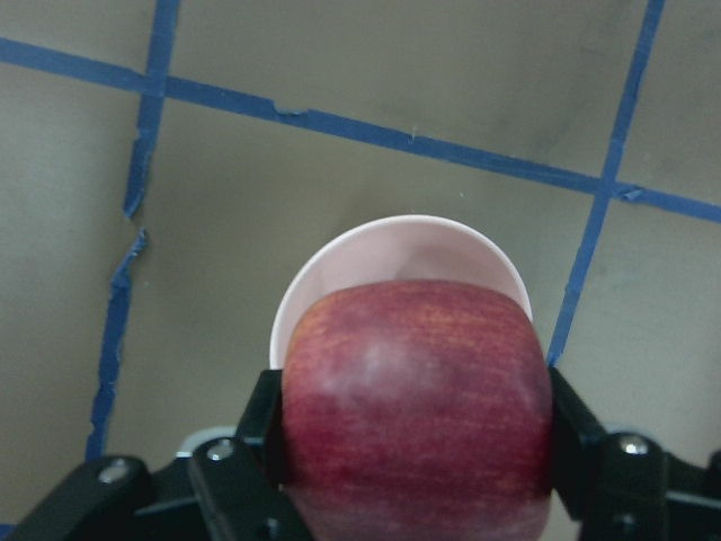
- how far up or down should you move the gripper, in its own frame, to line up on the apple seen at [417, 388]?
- Go 16 millimeters up.
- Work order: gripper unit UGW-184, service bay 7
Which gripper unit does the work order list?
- The work order lists gripper unit UGW-184.
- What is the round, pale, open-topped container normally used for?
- Holding food
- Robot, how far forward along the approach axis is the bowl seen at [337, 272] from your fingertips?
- The bowl seen at [337, 272] is 89 millimeters ahead.
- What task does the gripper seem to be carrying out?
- Moving a fruit over a container
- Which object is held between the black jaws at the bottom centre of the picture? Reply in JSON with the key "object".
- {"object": "apple"}
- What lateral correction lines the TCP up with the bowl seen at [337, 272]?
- I'd say 28 millimeters left.
